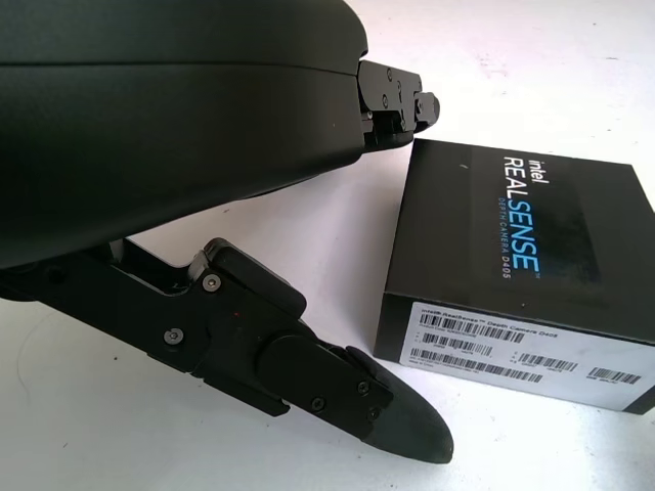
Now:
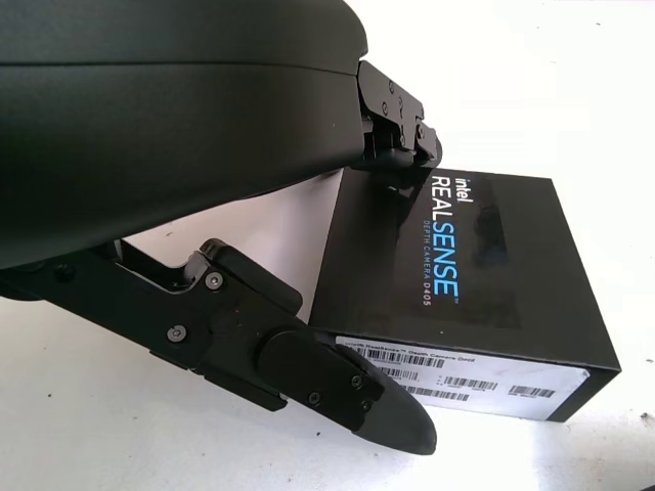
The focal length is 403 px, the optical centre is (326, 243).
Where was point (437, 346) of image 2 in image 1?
[519, 317]
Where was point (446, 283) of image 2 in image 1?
[526, 258]
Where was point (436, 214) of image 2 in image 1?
[511, 192]
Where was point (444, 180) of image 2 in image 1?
[517, 161]
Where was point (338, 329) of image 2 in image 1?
[416, 295]
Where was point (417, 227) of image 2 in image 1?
[491, 204]
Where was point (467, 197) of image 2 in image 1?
[542, 178]
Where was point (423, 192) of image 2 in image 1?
[496, 171]
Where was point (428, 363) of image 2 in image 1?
[506, 337]
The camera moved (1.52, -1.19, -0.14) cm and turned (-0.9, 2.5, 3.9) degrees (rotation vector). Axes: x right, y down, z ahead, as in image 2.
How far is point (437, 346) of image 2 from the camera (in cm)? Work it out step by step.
In image 1: (519, 317)
Lens distortion: small
With the camera's turn undone = (519, 317) rotated by (0.9, -2.5, -3.9) degrees = (502, 297)
Parallax in x = 502 - 437 = 65 px
Pixels from centre = 502 - 326 = 176 px
Depth = (focal length · move right - pixels from centre · move ahead) / parallax = (403 · 1.52 - 176 · (-0.14)) / 65 = (612.56 - (-24.64)) / 65 = 637.2 / 65 = 9.8 cm
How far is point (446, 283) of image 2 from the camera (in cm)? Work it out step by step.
In image 1: (526, 258)
Lens distortion: small
With the camera's turn undone = (526, 258) rotated by (0.9, -2.5, -3.9) degrees = (505, 239)
Parallax in x = 505 - 446 = 59 px
Pixels from centre = 505 - 326 = 179 px
Depth = (focal length · move right - pixels from centre · move ahead) / parallax = (403 · 1.52 - 179 · (-0.14)) / 59 = (612.56 - (-25.06)) / 59 = 637.62 / 59 = 10.8 cm
